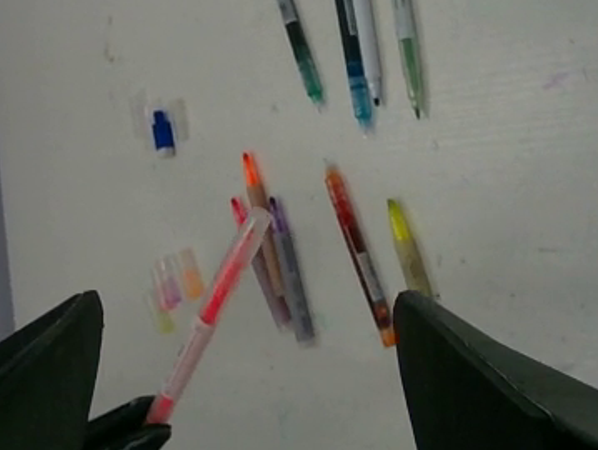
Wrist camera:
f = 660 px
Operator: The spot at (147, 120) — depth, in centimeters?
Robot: Roughly 56.3cm
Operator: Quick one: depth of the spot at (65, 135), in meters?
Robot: Roughly 0.672m
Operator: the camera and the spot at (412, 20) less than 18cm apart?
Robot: No
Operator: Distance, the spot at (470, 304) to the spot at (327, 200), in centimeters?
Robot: Roughly 11.3cm
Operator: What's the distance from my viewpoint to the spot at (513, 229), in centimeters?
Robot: Roughly 34.4cm
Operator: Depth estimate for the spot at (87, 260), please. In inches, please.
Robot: Roughly 26.3in
